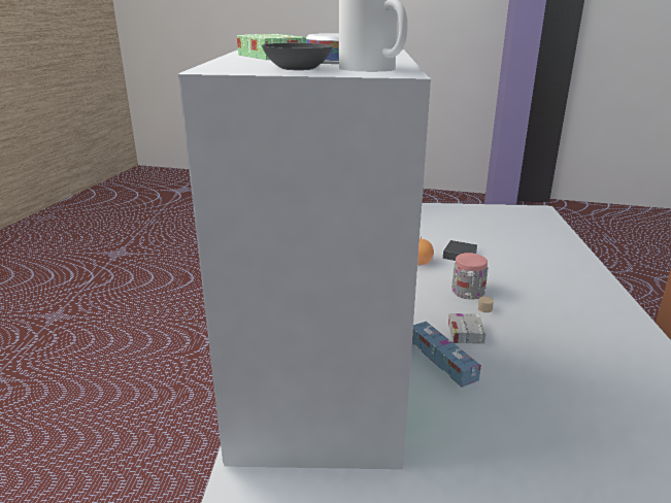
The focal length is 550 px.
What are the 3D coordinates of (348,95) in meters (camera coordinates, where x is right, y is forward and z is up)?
(0.016, 0.629, 0.179)

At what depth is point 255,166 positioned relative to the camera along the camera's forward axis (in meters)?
0.669

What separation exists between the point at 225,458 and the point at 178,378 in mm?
1370

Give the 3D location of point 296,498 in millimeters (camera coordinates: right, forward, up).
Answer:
(-58, 818, -368)

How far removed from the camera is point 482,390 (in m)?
1.041

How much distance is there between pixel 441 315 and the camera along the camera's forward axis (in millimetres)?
1290

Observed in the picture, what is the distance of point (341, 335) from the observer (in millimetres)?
765

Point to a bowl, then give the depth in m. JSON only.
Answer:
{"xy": [297, 56], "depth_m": 0.653}

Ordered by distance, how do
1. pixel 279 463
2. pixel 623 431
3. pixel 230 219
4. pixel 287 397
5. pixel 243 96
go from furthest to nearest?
pixel 623 431, pixel 279 463, pixel 287 397, pixel 230 219, pixel 243 96

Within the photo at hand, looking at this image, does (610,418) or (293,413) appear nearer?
(293,413)

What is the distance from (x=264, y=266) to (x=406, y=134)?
0.824 feet

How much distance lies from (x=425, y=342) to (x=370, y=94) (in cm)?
64.6

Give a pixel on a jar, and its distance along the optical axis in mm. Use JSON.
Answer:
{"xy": [469, 276], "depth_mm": 1329}

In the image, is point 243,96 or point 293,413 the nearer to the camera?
point 243,96

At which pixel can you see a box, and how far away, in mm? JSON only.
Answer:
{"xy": [458, 248], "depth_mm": 1578}

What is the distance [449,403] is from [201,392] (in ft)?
4.314

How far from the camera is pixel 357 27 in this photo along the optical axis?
656mm

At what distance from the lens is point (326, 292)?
73.8cm

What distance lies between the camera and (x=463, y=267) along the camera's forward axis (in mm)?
1333

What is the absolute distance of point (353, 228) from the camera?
698 mm
